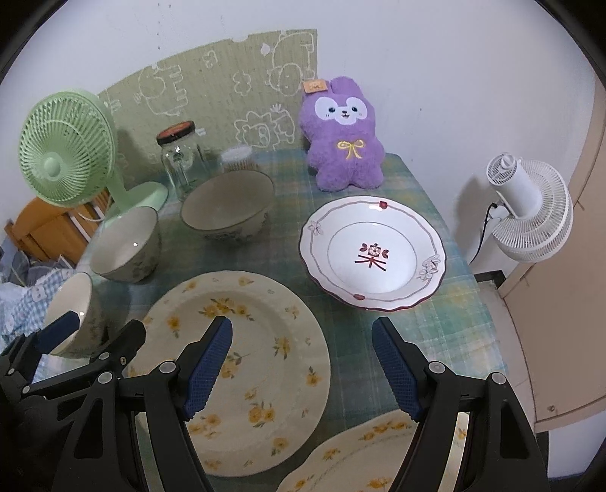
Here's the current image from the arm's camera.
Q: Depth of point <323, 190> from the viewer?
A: 37.5 cm
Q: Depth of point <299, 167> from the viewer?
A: 43.4 cm
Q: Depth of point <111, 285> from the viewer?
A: 28.6 cm
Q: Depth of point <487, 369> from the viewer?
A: 17.7 cm
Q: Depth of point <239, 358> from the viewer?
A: 21.1 cm
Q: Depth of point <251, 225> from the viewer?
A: 25.9 cm
